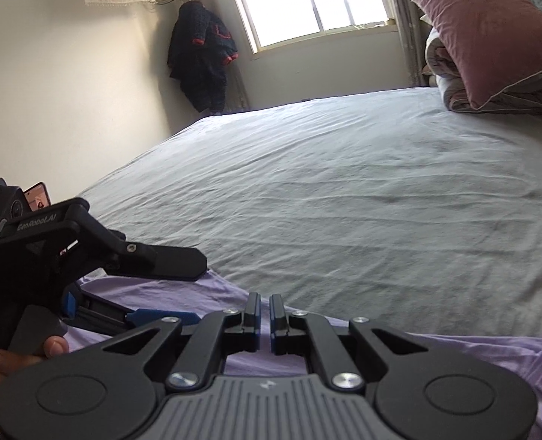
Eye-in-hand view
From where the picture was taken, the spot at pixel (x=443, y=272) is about 22.7 centimeters away.
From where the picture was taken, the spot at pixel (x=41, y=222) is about 10.3 centimeters away.
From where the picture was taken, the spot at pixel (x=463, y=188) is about 33.7 centimeters away.
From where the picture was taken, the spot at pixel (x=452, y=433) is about 3.3 centimeters away.
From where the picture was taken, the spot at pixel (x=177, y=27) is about 216.8 centimeters away.
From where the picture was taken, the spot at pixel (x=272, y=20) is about 227.5 centimeters away.
